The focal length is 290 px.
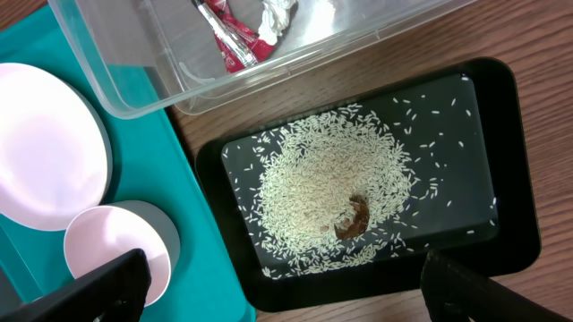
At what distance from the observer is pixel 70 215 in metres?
0.340

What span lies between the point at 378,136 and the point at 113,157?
0.287m

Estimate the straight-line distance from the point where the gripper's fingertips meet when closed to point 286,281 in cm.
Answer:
25.4

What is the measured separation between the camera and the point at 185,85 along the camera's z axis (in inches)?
11.36

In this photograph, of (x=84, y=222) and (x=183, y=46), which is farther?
(x=84, y=222)

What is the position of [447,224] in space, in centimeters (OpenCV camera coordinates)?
(16.2, 6.4, 28.7)

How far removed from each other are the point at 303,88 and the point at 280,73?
2.5cm

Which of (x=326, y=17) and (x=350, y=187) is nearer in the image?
(x=326, y=17)

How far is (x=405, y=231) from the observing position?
295mm

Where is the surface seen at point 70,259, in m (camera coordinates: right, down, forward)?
(-0.228, 0.107, 0.306)

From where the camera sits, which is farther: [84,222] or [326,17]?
[84,222]

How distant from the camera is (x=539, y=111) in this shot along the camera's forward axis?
0.254 m

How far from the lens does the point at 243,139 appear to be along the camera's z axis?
11.72 inches

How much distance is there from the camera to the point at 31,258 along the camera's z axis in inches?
14.93

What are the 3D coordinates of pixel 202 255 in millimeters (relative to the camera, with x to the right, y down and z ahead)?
(-95, 112, 338)

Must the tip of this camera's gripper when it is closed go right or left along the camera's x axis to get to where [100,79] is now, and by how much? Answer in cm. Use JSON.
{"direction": "left", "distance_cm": 12.7}

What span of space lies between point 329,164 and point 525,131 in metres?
0.177

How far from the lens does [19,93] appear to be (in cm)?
31.7

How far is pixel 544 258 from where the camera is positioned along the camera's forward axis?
285mm

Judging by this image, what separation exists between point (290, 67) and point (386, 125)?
0.105 m

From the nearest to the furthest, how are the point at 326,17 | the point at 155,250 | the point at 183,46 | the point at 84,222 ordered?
the point at 326,17 < the point at 183,46 < the point at 84,222 < the point at 155,250

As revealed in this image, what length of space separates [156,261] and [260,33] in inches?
10.88

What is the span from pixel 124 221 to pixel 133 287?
0.280 meters

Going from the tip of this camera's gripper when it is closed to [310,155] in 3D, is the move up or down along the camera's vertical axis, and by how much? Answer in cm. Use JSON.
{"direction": "up", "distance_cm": 3.9}

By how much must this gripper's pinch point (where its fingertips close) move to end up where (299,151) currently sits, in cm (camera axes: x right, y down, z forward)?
(1.6, -4.3, 19.6)

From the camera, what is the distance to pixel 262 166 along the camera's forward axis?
301mm

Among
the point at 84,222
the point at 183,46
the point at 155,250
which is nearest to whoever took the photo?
the point at 183,46
